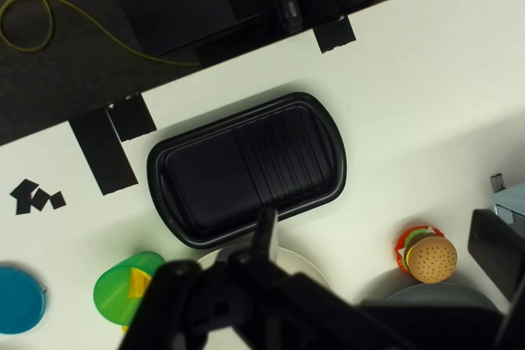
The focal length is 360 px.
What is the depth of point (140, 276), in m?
0.46
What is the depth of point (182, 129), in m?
0.48
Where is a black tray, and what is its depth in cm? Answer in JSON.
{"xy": [248, 170], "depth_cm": 48.9}
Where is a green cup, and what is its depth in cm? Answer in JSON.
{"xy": [108, 291], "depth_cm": 46.3}
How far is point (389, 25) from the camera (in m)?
0.48
